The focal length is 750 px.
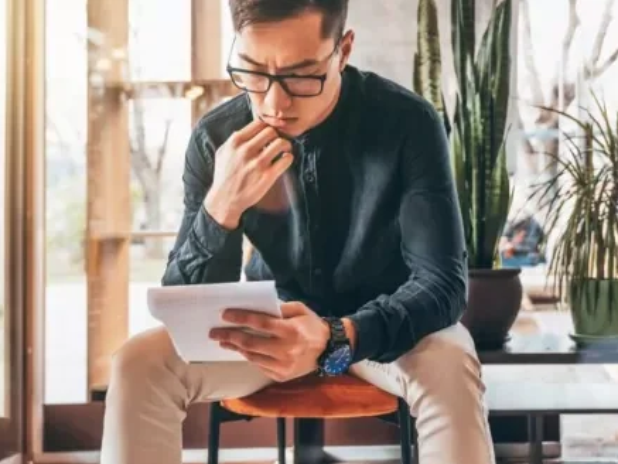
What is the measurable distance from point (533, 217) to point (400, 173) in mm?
997

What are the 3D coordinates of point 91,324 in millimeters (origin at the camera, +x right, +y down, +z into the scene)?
(-715, 305, 2508)

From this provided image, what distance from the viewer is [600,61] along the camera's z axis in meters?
2.49

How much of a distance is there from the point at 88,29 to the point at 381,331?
166cm

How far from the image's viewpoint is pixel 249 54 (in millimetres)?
1650

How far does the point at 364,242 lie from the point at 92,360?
1250mm

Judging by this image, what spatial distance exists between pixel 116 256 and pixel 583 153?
60.4 inches

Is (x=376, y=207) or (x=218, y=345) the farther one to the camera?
(x=376, y=207)

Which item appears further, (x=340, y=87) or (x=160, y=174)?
(x=160, y=174)

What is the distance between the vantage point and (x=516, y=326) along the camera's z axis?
7.83ft

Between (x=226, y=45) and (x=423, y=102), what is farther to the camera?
(x=226, y=45)

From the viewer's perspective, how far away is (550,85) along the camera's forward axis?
248cm

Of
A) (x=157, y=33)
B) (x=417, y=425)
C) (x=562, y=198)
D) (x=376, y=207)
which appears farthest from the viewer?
(x=157, y=33)

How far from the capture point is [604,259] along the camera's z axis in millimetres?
2069

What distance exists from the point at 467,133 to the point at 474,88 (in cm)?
13

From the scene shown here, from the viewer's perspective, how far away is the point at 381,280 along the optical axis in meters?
1.62

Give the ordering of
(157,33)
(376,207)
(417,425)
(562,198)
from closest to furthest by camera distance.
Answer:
(417,425), (376,207), (562,198), (157,33)

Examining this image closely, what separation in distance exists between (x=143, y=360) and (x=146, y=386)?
0.05 meters

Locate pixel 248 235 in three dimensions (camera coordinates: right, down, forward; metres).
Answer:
(-0.14, 0.01, 1.69)

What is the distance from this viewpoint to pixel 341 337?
1.37 meters

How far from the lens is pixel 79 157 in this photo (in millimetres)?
2508

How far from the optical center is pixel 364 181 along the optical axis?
64.2 inches

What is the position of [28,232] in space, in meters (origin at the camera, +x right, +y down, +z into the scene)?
(-0.90, 0.00, 2.48)
